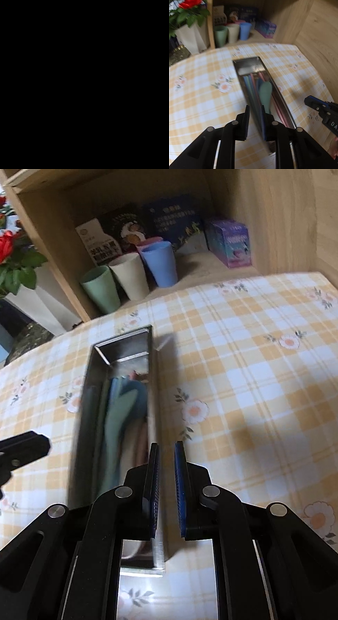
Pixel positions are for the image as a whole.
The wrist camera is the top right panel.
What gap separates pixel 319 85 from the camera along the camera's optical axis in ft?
1.073

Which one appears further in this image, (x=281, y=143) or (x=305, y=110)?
(x=305, y=110)

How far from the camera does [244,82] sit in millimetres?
254

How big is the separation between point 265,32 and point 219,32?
1.086ft

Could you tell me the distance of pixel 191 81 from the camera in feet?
0.733

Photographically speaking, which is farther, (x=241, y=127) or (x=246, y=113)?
(x=246, y=113)

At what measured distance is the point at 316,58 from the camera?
1.224 feet

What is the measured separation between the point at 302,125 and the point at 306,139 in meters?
0.213

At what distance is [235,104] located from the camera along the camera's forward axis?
0.706 ft

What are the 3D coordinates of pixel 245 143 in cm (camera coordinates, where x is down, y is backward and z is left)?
(14.6, -16.4, 2.0)

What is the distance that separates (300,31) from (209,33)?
1.780 ft

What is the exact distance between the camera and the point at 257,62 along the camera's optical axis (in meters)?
0.285

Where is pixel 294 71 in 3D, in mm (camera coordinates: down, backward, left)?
(-58, -332, -185)

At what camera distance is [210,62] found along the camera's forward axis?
0.281 meters

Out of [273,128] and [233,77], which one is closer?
[273,128]

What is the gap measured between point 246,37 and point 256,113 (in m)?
0.422

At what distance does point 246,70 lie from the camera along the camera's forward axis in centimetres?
28.4
